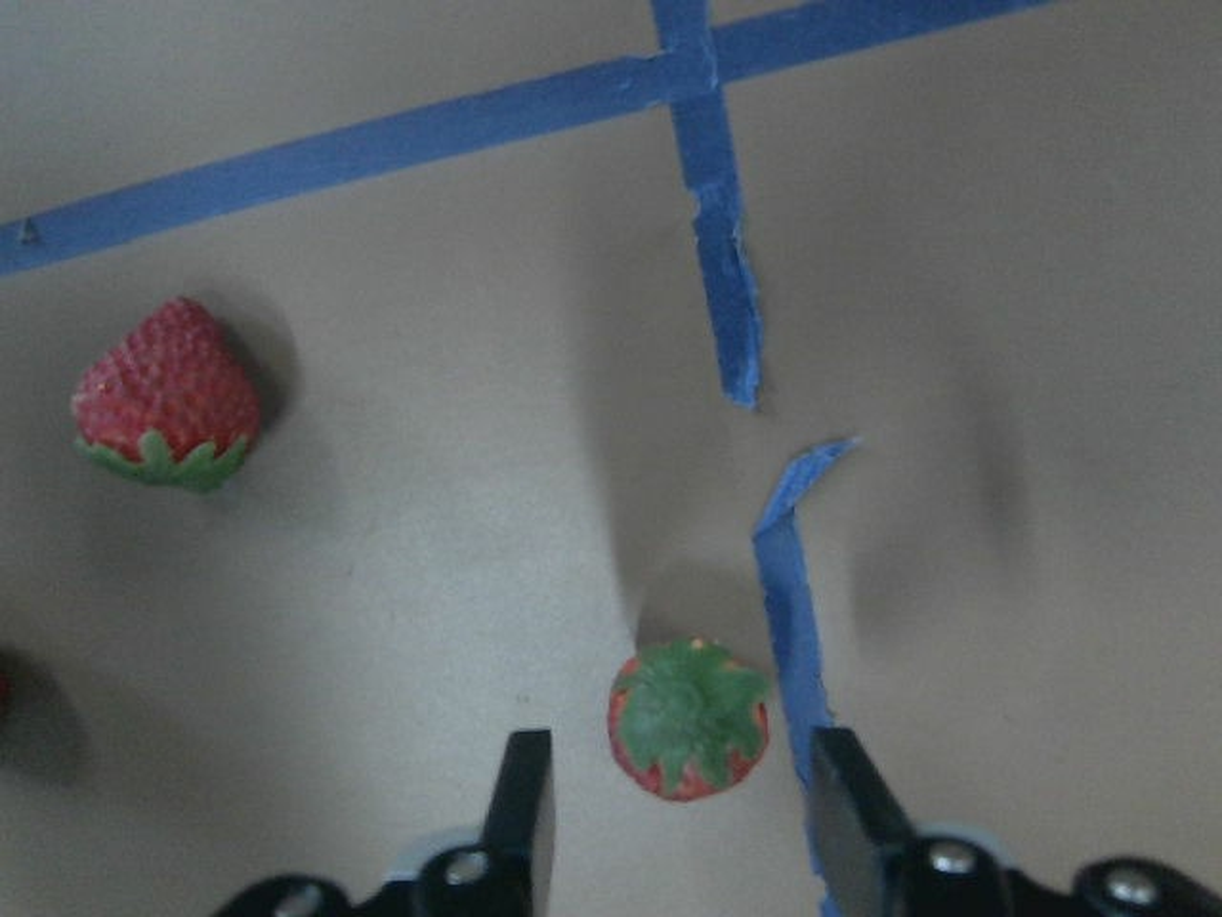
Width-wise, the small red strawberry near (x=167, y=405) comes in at 0.03 m.
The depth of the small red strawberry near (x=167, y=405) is 0.16 m.
